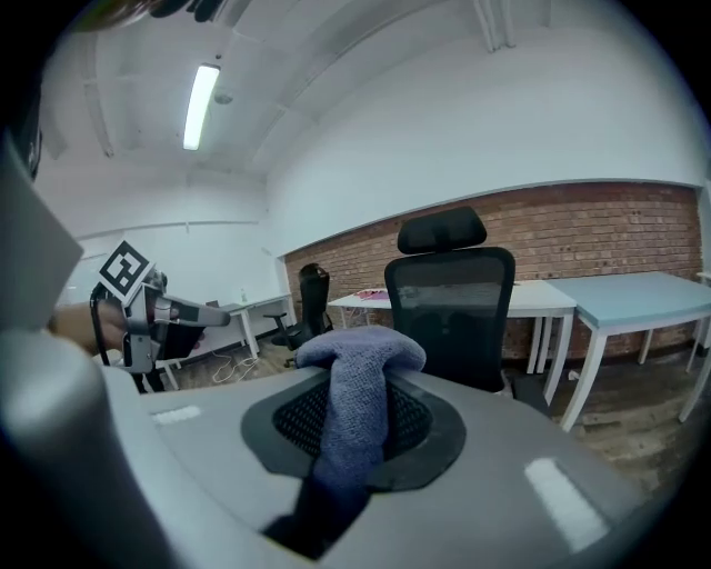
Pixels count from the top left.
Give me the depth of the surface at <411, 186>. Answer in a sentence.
The camera is 1.22 meters from the surface at <411, 186>.

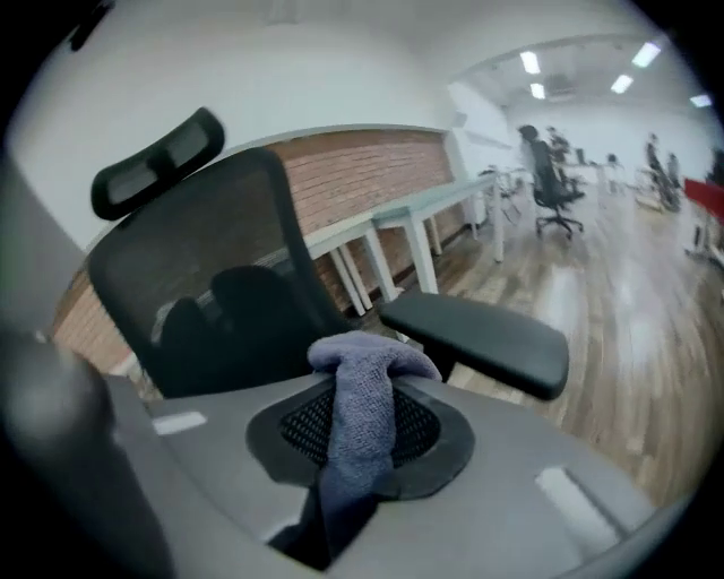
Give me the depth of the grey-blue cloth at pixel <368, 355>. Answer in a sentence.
The camera is 0.09 meters from the grey-blue cloth at pixel <368, 355>.

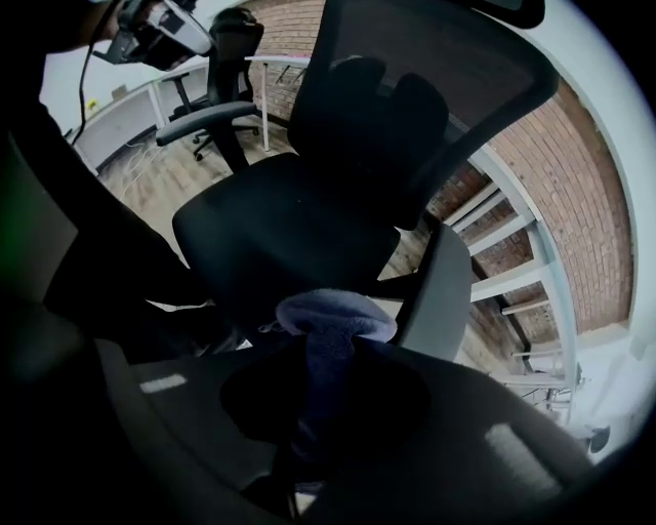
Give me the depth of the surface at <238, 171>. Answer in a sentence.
The camera is 0.37 meters from the surface at <238, 171>.

